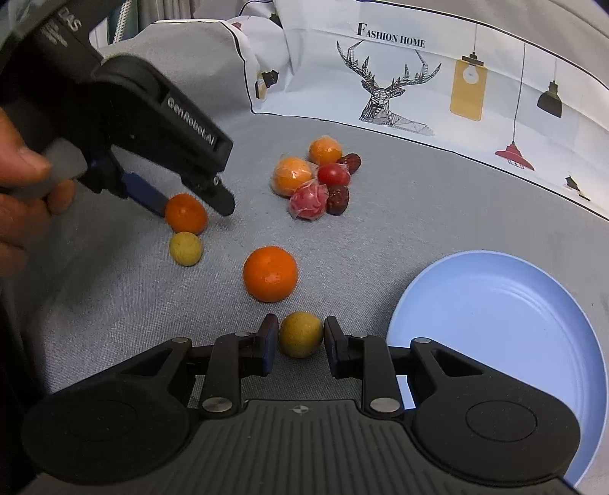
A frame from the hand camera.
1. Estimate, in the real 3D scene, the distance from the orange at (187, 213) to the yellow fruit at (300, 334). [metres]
~0.146m.
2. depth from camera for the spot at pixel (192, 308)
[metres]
~0.192m.
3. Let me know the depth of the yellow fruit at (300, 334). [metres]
~0.133m.
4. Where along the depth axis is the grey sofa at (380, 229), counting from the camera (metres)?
~0.248m.
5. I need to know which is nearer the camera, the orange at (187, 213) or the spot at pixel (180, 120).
The spot at pixel (180, 120).
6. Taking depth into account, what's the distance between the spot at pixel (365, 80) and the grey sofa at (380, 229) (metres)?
~0.355m.
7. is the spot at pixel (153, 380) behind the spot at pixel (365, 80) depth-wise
No.
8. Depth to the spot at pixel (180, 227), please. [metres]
~0.221m.
